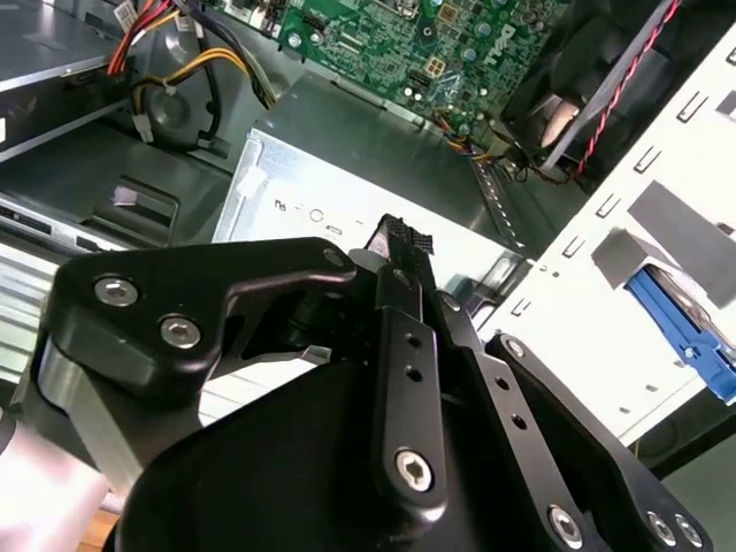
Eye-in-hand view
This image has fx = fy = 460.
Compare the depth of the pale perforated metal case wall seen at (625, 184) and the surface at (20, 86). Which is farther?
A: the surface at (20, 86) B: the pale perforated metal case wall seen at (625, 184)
A

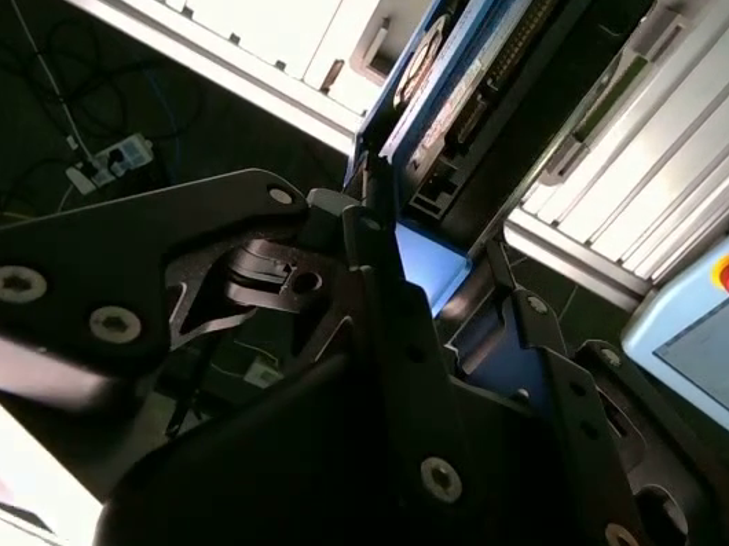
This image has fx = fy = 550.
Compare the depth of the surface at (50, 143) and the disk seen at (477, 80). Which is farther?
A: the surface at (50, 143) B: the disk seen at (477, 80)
A

